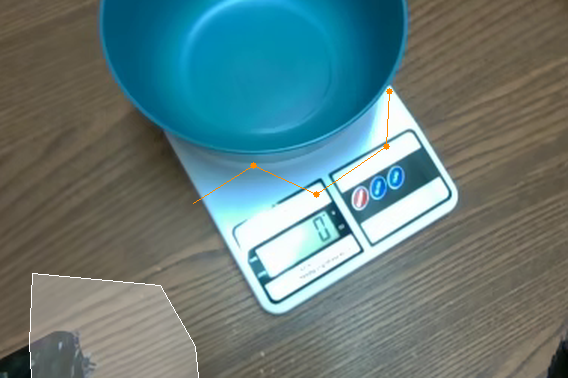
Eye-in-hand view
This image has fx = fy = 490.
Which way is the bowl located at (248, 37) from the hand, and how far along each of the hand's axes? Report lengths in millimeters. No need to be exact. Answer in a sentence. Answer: Travel 51 millimeters to the left, 18 millimeters up and 268 millimeters forward.
